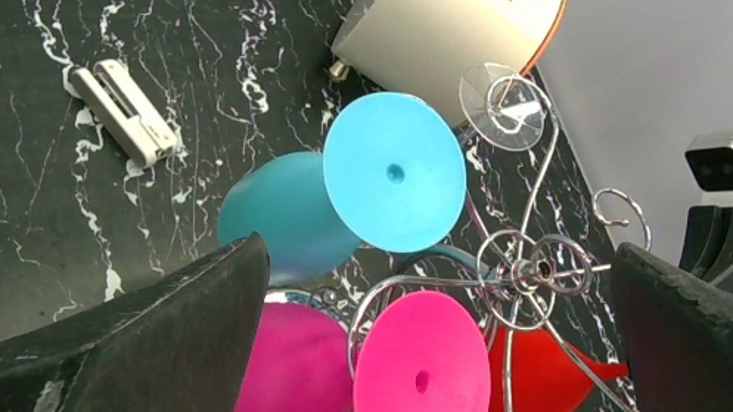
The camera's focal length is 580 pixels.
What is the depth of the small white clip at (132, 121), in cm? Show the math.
Actual span ≈ 10.0 cm
Opposite edges: (93, 69), (160, 159)
Apparent span = √((160 - 93)² + (159 - 69)²) = 112 px
Distance = focal length × actual span / apparent span = 580 × 10.0 / 112 = 51.8 cm
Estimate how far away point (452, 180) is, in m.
0.280
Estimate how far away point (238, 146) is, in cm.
60.2
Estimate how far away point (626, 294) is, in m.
0.135
